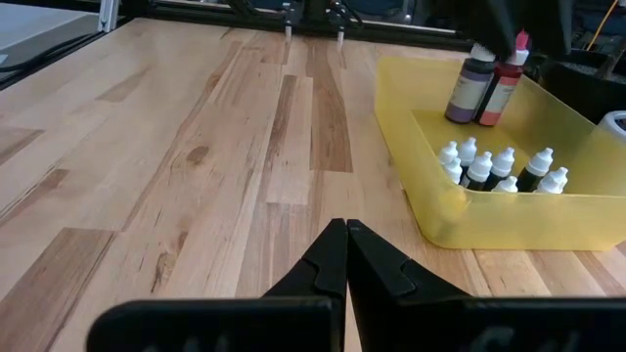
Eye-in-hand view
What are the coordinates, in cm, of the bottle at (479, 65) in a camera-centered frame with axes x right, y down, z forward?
19.3, -13.2, 36.8
